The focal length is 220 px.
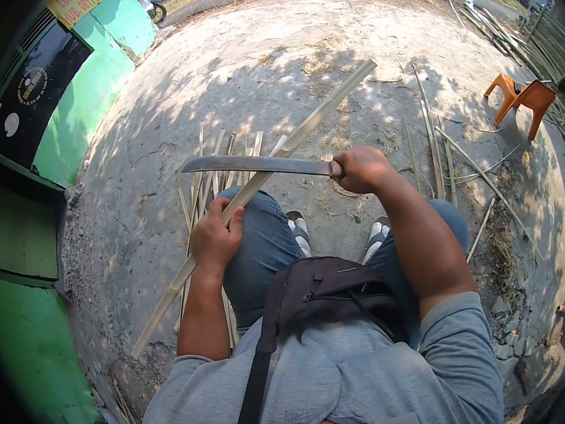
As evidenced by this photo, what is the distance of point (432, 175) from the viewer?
726 mm

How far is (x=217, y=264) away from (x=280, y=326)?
16.5 centimetres

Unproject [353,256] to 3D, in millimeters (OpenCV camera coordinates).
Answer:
(251, 157, 732)

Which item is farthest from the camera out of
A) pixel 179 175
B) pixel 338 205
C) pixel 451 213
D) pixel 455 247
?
pixel 179 175

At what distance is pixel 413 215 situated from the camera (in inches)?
11.18

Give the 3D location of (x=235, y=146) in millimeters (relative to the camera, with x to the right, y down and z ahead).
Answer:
(-217, -297, 944)

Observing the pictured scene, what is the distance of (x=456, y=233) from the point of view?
30.0 cm

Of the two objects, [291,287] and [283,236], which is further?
[283,236]

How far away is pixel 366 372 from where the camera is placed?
0.192m

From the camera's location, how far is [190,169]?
1.226ft

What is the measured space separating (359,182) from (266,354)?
30.4 cm

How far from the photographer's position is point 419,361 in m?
0.184

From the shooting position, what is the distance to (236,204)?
0.392 m

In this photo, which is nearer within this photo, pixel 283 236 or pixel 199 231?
pixel 199 231

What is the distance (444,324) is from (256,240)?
1.144 feet

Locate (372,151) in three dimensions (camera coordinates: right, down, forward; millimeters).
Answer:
(162, -111, 362)

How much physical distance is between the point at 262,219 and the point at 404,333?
0.350 m

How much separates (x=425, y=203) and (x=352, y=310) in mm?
204

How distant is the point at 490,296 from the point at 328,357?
88.8 centimetres

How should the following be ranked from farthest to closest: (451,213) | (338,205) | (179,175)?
(179,175) → (338,205) → (451,213)

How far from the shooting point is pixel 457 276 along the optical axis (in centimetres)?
23.1

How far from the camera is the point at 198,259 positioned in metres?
0.364

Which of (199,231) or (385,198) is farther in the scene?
(199,231)
